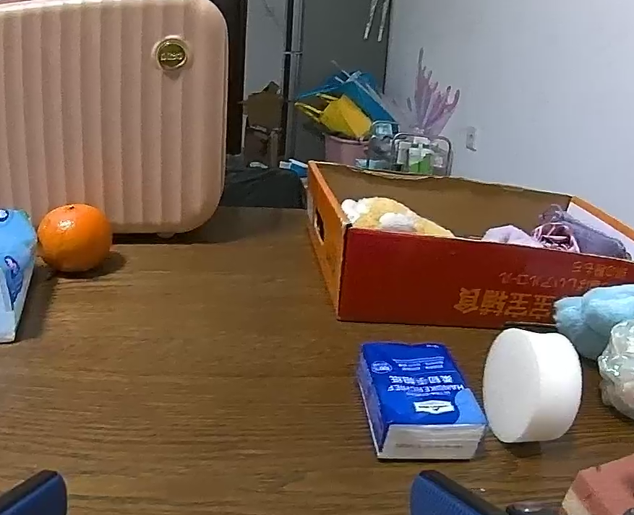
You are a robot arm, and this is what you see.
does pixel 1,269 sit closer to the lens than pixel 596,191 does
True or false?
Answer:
true
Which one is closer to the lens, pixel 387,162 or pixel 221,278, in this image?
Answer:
pixel 221,278
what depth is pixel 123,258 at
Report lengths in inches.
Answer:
18.0 inches
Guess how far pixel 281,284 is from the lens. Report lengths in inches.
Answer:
17.2 inches
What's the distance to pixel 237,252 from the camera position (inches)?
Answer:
19.4 inches
